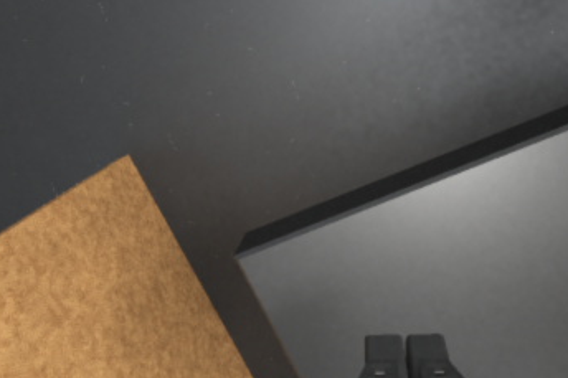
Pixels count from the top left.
**In gripper-forward terms, how far away is the surface at (x=260, y=269) from the tips?
(A) 4.0 cm
(B) 16.9 cm
(C) 6.5 cm
(D) 10.5 cm**
(D) 10.5 cm

**In which lateral direction, left or right, does the surface at (x=260, y=269) sit relative to the gripper?
(A) left
(B) right**
(A) left

**What's the fingertip-to-target distance if the target is the surface at (x=369, y=263)?
(A) 7.2 cm
(B) 10.8 cm**
(B) 10.8 cm

